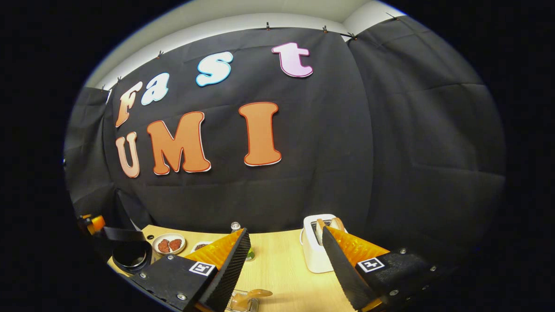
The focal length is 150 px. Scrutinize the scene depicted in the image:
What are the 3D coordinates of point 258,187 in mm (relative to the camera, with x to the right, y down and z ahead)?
(-86, 159, 647)

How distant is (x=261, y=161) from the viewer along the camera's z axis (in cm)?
63.7

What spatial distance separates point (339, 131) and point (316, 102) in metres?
0.183

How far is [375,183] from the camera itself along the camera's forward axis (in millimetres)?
627

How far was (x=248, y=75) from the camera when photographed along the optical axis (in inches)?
23.40

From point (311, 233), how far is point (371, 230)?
0.525m

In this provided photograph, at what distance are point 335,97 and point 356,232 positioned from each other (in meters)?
0.858

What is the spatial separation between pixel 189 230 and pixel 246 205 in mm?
446

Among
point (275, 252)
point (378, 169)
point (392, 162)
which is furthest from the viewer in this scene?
point (378, 169)

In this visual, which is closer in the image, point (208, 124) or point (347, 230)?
point (208, 124)

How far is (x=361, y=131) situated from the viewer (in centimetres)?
64.0

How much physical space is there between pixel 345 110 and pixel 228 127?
549 mm

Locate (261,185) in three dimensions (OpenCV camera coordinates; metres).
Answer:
(-0.071, 0.146, 0.647)

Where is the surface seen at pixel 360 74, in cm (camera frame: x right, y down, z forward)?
(46.4, -53.6, 63.0)

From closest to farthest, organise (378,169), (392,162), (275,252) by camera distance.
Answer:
(275,252)
(392,162)
(378,169)

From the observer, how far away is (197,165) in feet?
2.018

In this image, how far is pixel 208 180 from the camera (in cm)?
63.2

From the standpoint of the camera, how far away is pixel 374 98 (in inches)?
23.35

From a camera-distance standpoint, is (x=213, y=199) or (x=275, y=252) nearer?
(x=275, y=252)

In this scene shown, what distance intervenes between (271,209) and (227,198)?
0.217m

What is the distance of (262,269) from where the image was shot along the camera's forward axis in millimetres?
369

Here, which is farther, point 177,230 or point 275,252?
point 177,230

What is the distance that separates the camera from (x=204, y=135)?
60.2 cm
